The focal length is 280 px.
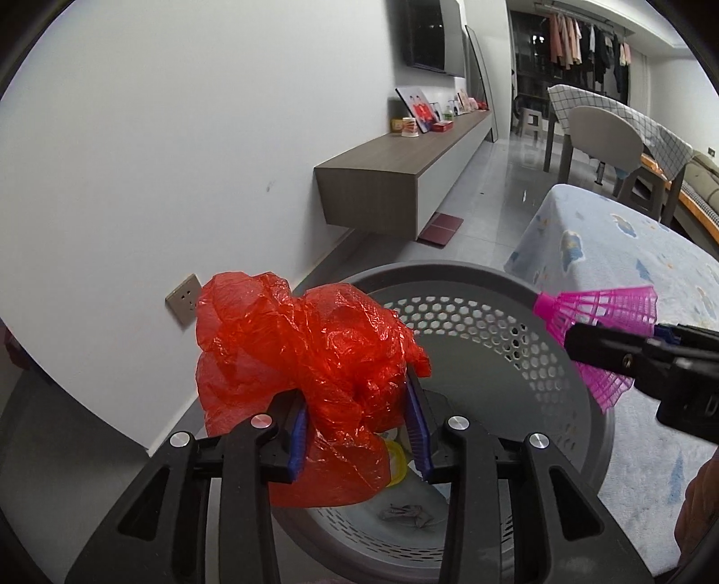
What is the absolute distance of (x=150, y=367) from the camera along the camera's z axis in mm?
462

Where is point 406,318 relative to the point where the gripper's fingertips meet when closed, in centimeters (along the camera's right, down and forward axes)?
(5.0, -1.6, 16.0)

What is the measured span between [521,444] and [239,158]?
682mm

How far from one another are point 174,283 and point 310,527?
1.787ft

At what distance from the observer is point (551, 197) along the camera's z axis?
41.9 centimetres

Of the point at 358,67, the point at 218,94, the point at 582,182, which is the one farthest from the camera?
the point at 582,182

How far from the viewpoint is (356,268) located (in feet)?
3.340

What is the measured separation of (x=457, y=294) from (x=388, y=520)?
0.305 metres

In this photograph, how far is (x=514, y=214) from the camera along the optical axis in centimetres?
123.7

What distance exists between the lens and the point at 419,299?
0.903ft

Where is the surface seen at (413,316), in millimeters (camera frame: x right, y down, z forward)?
(57, 17, 289)

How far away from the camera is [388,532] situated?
9.40 inches

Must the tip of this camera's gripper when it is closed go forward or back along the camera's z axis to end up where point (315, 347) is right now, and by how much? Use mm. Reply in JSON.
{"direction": "back", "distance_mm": 39}

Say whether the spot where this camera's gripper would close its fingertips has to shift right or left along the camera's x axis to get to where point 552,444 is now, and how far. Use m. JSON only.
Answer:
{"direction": "right", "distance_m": 0.056}

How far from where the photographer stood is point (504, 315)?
24.5cm

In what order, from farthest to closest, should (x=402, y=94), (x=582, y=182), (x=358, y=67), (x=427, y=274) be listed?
(x=582, y=182)
(x=402, y=94)
(x=358, y=67)
(x=427, y=274)

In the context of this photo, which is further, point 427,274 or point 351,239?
point 351,239

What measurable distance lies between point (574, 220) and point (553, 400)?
1.025 feet

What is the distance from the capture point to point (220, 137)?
1.535ft

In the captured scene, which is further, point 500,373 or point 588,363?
point 500,373

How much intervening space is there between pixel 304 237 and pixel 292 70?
1.695 ft

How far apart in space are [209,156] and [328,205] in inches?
16.93

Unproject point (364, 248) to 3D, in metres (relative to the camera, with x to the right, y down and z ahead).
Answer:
(0.017, -0.212, 1.104)

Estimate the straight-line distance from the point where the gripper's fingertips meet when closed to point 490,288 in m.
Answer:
0.173

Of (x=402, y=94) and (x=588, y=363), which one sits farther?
(x=402, y=94)

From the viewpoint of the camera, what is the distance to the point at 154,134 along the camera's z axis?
340mm

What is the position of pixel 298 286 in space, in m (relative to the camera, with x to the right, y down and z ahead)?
(-0.196, -0.045, 0.858)
